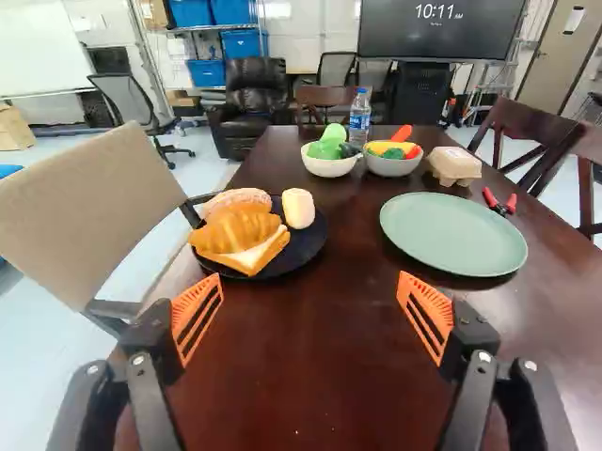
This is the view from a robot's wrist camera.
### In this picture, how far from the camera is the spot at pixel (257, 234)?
Roughly 35 centimetres.

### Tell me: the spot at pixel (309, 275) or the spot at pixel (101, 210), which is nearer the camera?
The spot at pixel (309, 275).

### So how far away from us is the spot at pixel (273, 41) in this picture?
Roughly 314 centimetres.

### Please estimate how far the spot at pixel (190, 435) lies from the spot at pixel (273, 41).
Roughly 415 centimetres.

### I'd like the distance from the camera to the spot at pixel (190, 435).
Roughly 21 centimetres.

